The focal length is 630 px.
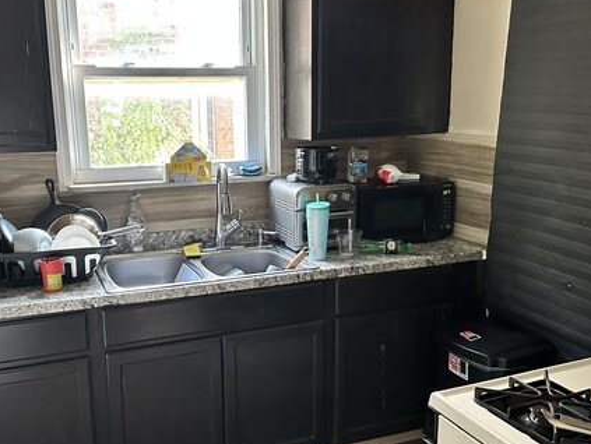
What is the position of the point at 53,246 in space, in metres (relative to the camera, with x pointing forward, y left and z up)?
(2.21, 0.88, -0.09)

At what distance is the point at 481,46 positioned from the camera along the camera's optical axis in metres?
2.69

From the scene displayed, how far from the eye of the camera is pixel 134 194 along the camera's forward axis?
268 centimetres

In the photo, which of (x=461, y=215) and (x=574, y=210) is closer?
(x=574, y=210)

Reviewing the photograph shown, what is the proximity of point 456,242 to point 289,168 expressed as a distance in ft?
2.70

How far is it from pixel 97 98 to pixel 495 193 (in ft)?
5.56

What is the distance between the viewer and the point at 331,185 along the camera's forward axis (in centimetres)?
268

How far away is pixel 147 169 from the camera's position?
274 centimetres

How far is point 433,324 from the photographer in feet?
8.83

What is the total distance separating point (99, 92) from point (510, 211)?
1.75 m

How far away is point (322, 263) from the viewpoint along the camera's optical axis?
252 centimetres

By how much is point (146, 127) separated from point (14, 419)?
1.31m

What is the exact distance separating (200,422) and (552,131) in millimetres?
1673

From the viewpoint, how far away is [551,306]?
2.38 metres

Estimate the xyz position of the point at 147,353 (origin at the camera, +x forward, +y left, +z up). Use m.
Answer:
(2.23, 0.54, -0.48)

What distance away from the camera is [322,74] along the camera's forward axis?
2.62m

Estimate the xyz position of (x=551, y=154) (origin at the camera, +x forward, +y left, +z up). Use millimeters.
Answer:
(2331, -907, 241)

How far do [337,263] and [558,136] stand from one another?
913 millimetres

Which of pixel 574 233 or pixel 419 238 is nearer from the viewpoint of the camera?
pixel 574 233

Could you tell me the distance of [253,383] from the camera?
2.43 metres

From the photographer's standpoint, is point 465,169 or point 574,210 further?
point 465,169
